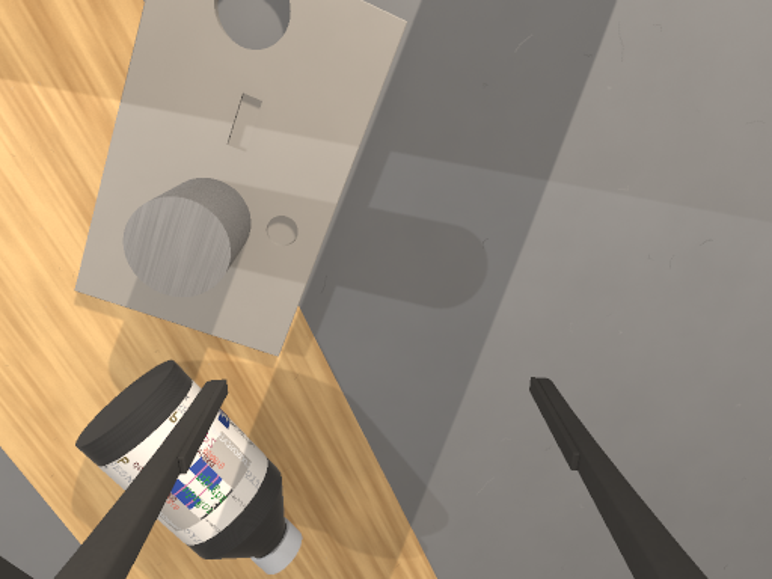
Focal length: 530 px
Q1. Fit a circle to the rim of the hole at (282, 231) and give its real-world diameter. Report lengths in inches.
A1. Approximately 0.7 inches

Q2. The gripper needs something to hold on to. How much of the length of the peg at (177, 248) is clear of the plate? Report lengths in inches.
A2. Approximately 2.2 inches

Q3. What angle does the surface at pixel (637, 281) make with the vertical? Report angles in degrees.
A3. Approximately 90°

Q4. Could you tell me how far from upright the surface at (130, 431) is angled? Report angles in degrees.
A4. Approximately 70°

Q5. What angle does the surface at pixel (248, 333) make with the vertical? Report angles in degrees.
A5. Approximately 90°

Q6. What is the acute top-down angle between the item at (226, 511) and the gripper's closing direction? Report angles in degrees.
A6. Approximately 56°

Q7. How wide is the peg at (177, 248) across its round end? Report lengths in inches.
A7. Approximately 1.8 inches

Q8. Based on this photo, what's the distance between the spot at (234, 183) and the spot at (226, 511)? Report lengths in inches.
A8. Approximately 6.9 inches

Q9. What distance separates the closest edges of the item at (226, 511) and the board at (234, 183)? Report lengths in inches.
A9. Approximately 0.8 inches

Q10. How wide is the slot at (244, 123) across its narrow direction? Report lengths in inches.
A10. Approximately 0.4 inches

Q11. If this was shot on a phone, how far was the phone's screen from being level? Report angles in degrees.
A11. Approximately 20°

